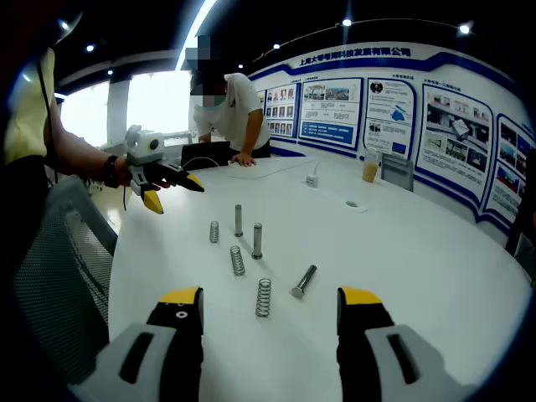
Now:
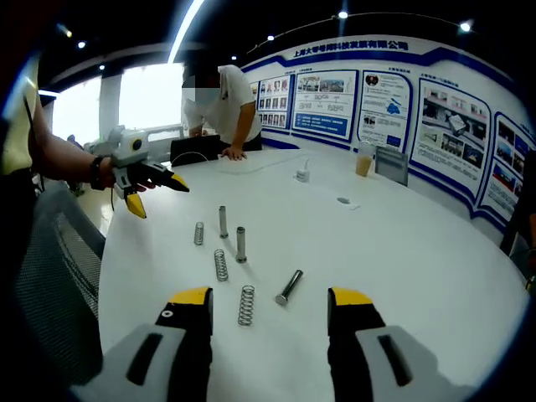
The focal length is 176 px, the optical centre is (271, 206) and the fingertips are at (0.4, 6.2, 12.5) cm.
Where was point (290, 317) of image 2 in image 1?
[304, 310]
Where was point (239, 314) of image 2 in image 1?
[256, 306]
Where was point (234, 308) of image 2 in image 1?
[251, 300]
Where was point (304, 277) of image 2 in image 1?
[318, 272]
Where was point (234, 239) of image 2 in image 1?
[251, 236]
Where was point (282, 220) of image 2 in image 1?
[294, 221]
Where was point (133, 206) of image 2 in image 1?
[150, 202]
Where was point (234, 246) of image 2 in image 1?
[249, 243]
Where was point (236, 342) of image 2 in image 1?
[252, 335]
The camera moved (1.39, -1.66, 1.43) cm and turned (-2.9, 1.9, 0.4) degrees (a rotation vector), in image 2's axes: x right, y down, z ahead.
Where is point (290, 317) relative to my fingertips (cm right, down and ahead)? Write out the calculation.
Match in image 1: (304, 310)
Lens distortion: too large to triangulate
Depth: about 17.8 cm
Right of the camera: about 2.3 cm
Down from the camera: about 13.2 cm
Offset = (right, down, depth) - fingertips = (2.3, 13.2, 17.8) - (0.4, 6.2, 12.5) = (1.9, 7.0, 5.3) cm
Is that point where the fingertips would close? no
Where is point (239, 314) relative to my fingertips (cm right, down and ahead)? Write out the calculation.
Match in image 1: (256, 306)
Lens distortion: too large to triangulate
Depth: about 17.6 cm
Right of the camera: about -3.7 cm
Down from the camera: about 12.7 cm
Offset = (right, down, depth) - fingertips = (-3.7, 12.7, 17.6) - (0.4, 6.2, 12.5) = (-4.1, 6.5, 5.1) cm
Is that point where the fingertips would close? no
